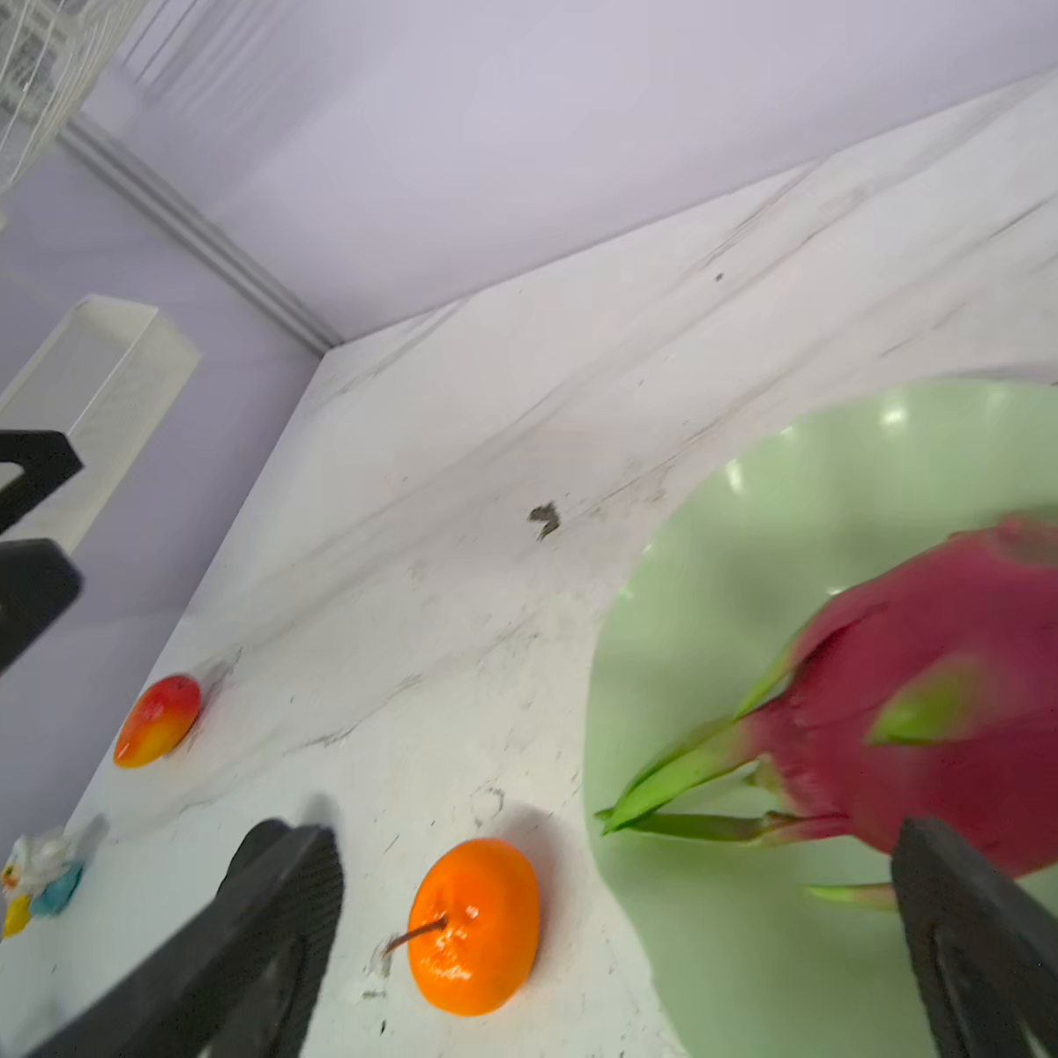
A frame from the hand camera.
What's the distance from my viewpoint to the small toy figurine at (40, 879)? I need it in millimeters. The small toy figurine at (40, 879) sits about 498 mm away.
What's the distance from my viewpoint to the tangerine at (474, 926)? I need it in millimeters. The tangerine at (474, 926) sits about 250 mm away.
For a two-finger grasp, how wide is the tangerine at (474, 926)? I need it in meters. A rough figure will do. I'd put it at 0.06 m.
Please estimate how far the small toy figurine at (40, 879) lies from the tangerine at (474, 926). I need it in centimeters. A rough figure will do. Straight line: 51 cm.
